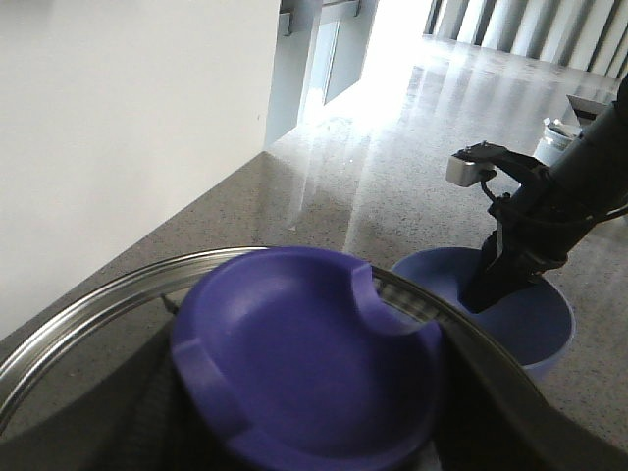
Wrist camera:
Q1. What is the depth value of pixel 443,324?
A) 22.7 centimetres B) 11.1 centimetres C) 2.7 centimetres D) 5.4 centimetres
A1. B

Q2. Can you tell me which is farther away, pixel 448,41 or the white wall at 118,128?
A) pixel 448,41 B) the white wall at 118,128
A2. A

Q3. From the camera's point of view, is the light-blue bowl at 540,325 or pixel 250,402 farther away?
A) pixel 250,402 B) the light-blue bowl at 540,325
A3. B

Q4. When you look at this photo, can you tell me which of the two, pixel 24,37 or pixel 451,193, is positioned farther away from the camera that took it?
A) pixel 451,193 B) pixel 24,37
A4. A

